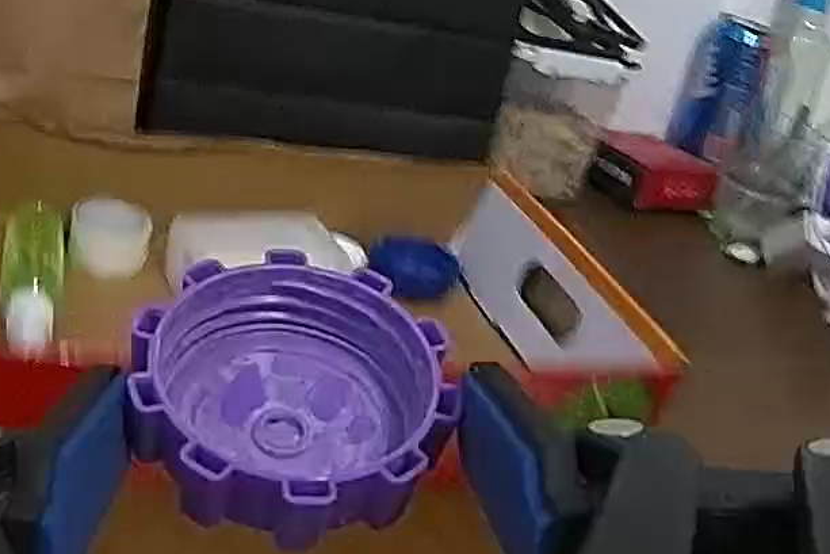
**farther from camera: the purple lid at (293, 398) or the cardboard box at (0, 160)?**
The cardboard box.

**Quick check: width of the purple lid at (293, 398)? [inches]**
roughly 1.9 in

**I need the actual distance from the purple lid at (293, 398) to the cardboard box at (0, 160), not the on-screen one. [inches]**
Close to 16.7 in.

